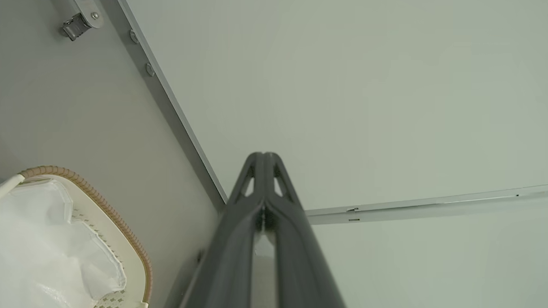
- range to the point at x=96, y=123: 569 mm
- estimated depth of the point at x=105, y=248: 447 mm
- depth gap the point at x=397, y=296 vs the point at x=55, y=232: 798 mm
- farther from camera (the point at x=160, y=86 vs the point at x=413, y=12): the point at x=160, y=86
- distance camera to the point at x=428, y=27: 567 mm
